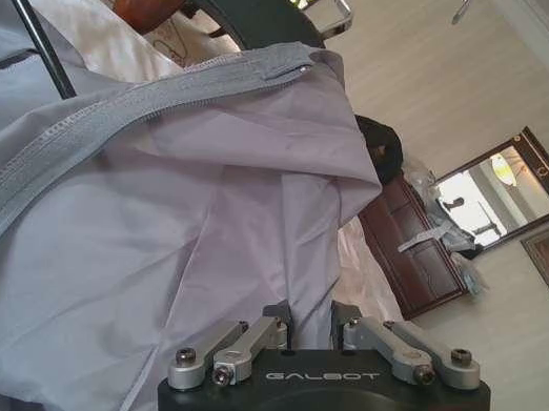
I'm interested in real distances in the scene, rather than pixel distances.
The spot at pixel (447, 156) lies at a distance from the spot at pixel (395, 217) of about 0.9 meters.
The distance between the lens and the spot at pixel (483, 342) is 3.1 meters.
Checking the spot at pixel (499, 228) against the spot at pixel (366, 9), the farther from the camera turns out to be the spot at pixel (366, 9).
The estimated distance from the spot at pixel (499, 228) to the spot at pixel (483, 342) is 0.9 meters.
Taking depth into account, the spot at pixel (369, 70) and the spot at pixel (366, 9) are 0.7 meters apart.
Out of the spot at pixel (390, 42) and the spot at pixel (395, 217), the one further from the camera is the spot at pixel (390, 42).
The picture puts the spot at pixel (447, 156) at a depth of 3.5 meters.
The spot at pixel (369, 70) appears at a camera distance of 4.0 meters.
